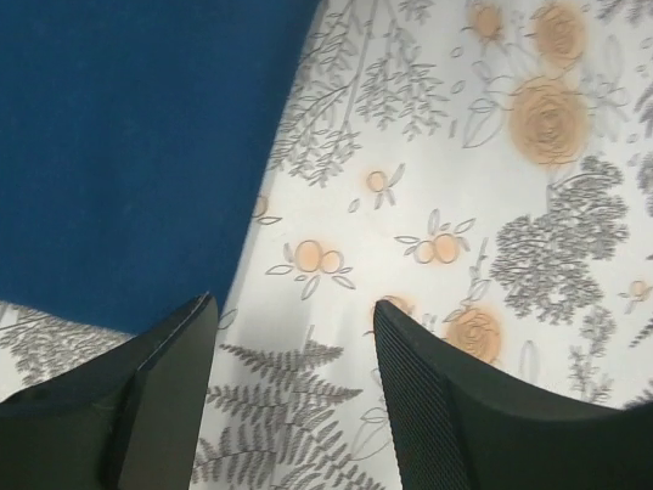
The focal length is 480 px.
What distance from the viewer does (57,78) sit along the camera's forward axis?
6.56 inches

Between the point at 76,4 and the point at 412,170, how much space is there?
5.72 inches

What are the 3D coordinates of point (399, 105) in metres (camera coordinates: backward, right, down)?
(-0.207, 0.031, -0.060)

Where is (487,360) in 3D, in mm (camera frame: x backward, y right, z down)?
(-214, 71, 51)

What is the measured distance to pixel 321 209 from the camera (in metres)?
0.196

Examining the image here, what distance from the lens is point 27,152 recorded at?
0.538 ft

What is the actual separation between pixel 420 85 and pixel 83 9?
0.137 m

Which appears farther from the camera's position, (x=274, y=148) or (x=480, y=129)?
(x=480, y=129)

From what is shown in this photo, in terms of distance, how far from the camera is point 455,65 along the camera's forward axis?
21.4cm

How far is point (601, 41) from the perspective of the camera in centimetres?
23.4

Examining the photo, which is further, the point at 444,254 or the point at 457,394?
the point at 444,254

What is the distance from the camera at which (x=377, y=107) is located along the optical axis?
0.669 feet

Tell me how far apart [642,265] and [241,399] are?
0.652 feet

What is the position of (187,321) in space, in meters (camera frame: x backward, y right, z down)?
(-0.118, -0.035, 0.019)

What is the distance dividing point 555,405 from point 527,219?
16.4 centimetres

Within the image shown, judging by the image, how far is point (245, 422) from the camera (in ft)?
0.610

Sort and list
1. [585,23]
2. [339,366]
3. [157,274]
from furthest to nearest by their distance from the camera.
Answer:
[585,23] → [339,366] → [157,274]

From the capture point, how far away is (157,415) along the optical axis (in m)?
0.089

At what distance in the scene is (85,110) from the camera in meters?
0.169

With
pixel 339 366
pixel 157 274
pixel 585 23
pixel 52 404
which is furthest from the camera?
pixel 585 23

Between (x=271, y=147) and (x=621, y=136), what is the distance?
0.557 feet

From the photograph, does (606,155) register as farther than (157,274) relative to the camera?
Yes

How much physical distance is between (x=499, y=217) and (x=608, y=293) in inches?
2.66
